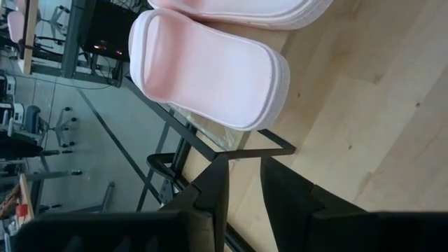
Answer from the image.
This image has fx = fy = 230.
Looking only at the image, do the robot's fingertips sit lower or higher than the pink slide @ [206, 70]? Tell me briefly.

The robot's fingertips are lower in the image.

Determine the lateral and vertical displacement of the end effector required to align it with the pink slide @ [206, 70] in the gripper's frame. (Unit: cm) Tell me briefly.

It's 3cm to the left and 3cm up.

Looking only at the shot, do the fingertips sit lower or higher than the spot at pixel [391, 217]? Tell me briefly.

The fingertips are higher in the shot.

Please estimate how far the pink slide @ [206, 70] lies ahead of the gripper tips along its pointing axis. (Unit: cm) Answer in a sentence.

Counting only the direction the gripper points, the pink slide @ [206, 70] is ahead of the jaw tips by 13cm.

